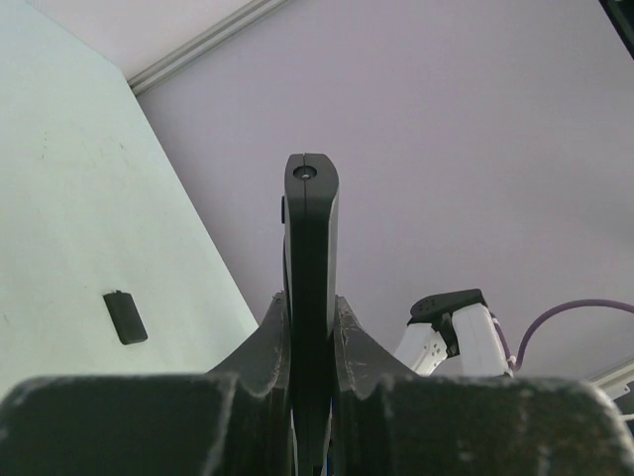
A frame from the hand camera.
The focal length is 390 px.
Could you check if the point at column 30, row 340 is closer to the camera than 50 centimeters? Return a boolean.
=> True
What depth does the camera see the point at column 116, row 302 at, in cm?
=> 40.7 centimeters
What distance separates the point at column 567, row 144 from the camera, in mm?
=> 792 millimeters
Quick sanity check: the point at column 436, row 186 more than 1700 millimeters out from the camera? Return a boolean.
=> False
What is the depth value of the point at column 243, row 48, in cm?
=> 84.0 centimeters
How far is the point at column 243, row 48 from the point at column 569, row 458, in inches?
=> 36.9 inches
